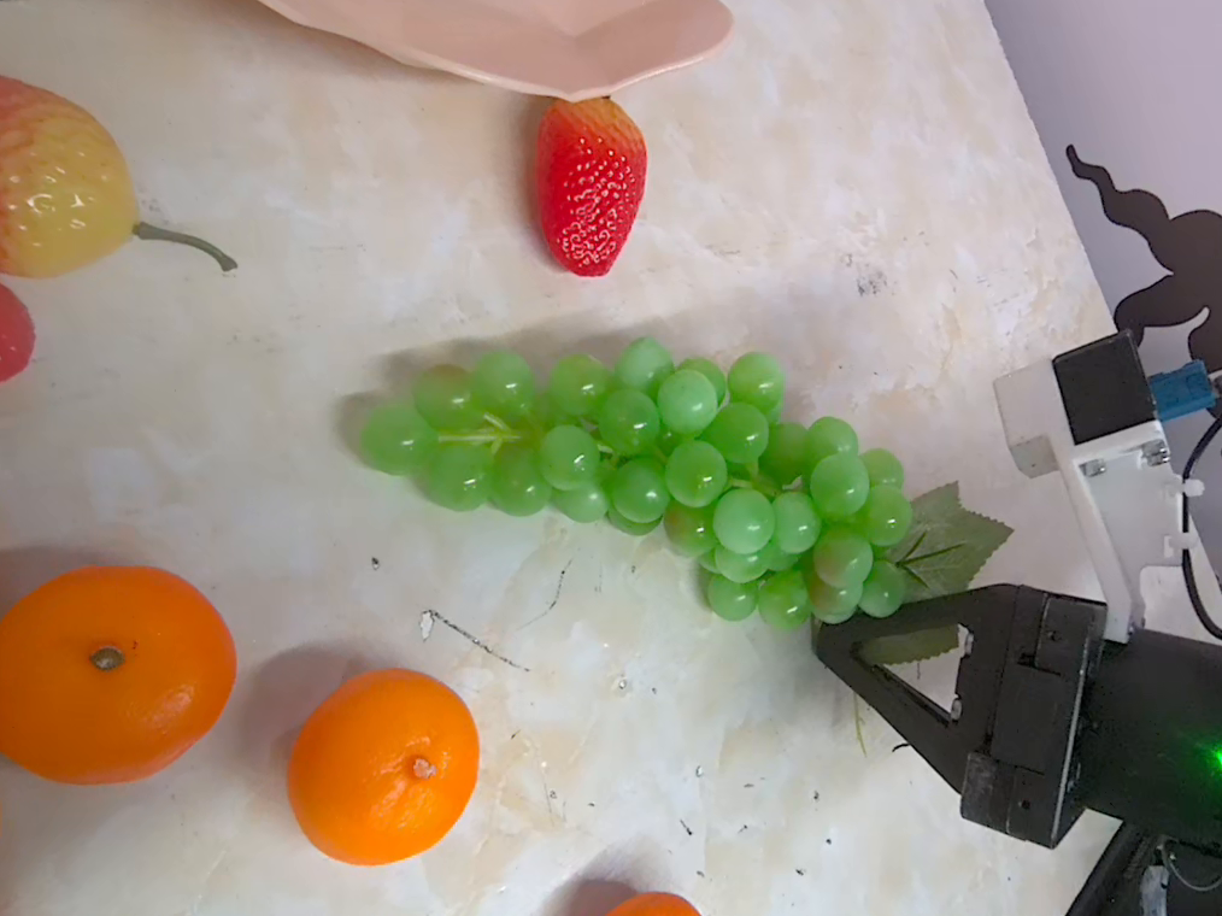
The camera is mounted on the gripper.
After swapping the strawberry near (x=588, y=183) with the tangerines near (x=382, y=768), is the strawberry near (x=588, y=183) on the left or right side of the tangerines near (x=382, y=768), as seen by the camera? left
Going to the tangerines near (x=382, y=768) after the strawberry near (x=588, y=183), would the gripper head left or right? left
